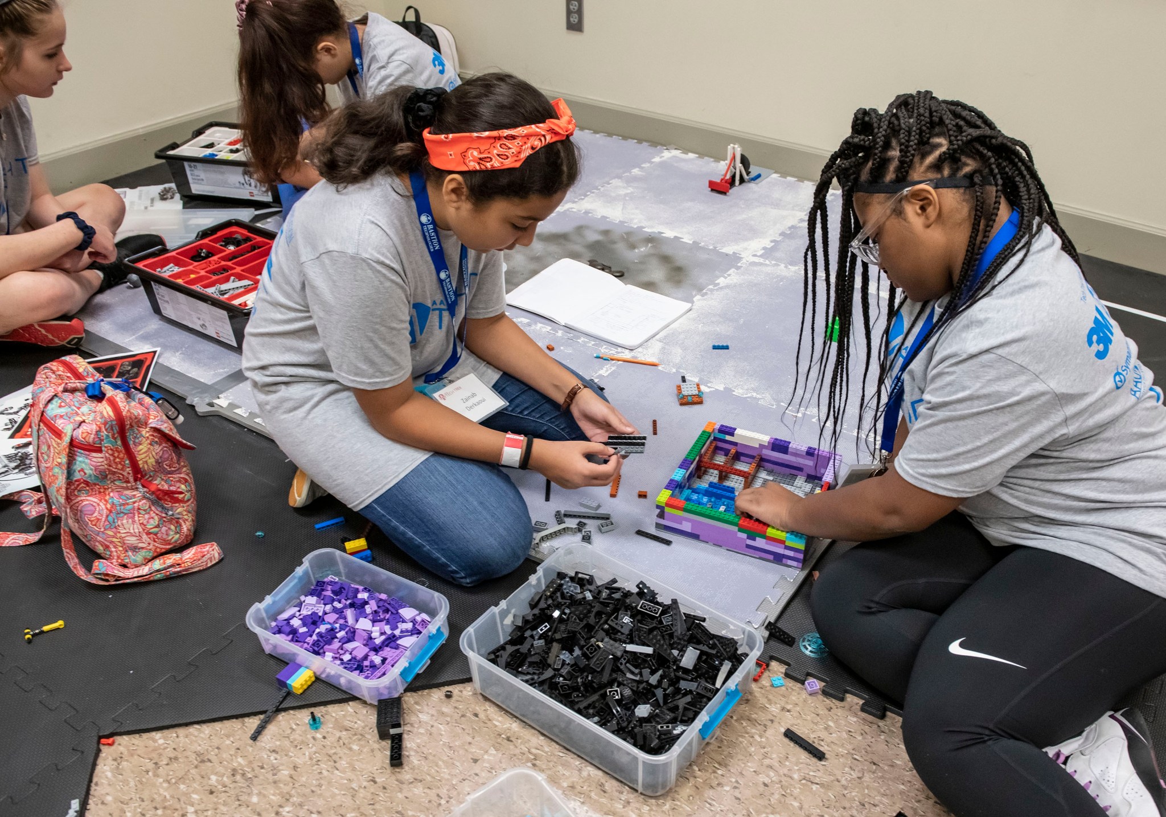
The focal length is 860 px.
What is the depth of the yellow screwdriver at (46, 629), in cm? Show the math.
Edge pixels: (24, 638), (63, 620)
True span parallel to the image plane: about 10.0 cm
Span in pixels = sqrt((63 - 24)^2 + (638 - 620)^2) = 43 px
Distance from the camera = focal length * true span / span in pixels = 860 * 10.0 / 43 = 200.0 cm
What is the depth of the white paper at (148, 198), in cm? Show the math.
Edge pixels: (120, 196), (180, 195)
True span parallel to the image plane: about 27.6 cm
Span in pixels = sqrt((180 - 120)^2 + (196 - 195)^2) = 60 px
Distance from the camera = focal length * true span / span in pixels = 860 * 27.6 / 60 = 395.6 cm
